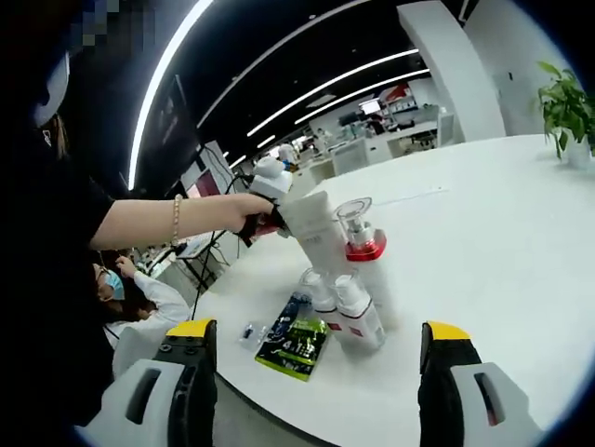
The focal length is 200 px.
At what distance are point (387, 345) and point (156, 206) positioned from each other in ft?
1.208

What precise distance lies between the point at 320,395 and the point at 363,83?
605.9 cm

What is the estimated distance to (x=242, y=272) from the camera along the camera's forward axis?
1.984 feet

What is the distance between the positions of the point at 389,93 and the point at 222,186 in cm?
566.0

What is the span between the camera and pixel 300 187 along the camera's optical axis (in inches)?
115.51

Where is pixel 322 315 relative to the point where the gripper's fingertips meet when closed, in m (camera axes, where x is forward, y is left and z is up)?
(0.073, -0.002, -0.035)

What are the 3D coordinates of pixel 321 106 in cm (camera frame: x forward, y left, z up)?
(485.8, -33.2, 365.2)

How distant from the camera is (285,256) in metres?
0.555

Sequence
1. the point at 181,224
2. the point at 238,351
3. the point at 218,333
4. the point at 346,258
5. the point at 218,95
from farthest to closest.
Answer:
the point at 218,95 → the point at 218,333 → the point at 238,351 → the point at 181,224 → the point at 346,258

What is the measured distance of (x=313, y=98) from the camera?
4.469 meters

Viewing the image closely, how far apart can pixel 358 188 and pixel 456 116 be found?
243.5cm

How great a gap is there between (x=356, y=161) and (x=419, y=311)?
1.954m

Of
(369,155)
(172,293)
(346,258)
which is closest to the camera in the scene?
(346,258)

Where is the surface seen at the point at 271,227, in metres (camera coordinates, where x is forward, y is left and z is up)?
(0.333, 0.065, 0.008)

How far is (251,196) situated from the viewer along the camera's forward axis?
0.306 m

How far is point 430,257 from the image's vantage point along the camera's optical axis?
285 millimetres

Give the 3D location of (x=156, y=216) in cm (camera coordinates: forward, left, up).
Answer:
(21.9, 22.1, 2.3)

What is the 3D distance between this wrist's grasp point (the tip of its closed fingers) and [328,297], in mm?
62

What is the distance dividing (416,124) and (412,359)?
341.1 cm

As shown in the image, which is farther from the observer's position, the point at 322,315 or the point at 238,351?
the point at 238,351

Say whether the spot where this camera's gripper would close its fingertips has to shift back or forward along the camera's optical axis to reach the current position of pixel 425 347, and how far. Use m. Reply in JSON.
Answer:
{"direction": "back", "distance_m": 0.051}

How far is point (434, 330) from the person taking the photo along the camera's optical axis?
81mm

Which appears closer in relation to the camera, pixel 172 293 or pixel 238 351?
pixel 238 351

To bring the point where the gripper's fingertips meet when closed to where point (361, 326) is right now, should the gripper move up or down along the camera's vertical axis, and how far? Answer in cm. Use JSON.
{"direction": "down", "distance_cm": 3.8}

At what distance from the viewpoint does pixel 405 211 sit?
1.487 ft

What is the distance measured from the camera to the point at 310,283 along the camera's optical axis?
188 mm

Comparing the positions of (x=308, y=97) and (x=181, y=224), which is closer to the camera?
(x=181, y=224)
